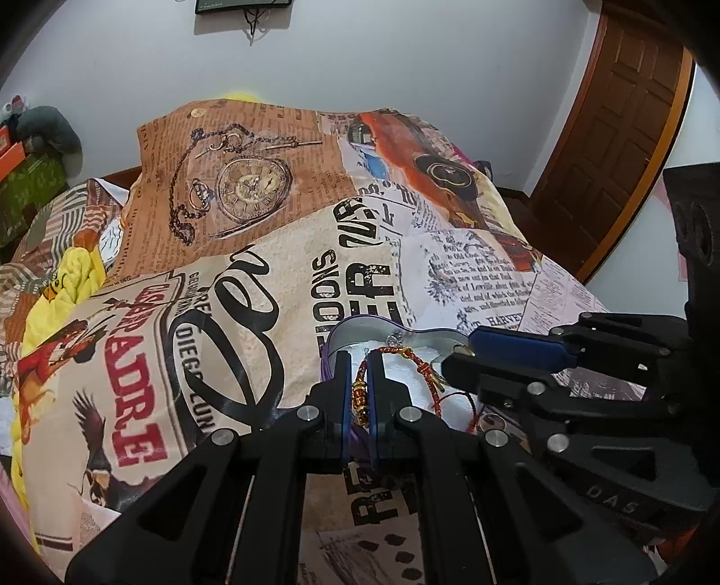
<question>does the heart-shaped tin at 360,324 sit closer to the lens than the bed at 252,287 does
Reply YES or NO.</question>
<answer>YES</answer>
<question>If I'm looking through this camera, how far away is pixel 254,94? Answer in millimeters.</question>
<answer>about 939 mm</answer>
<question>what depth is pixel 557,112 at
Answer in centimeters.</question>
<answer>about 131.4 cm</answer>
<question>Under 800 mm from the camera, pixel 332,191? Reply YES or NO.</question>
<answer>YES</answer>
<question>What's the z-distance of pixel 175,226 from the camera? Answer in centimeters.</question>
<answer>about 34.8 cm</answer>
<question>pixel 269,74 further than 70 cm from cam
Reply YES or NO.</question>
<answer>YES</answer>
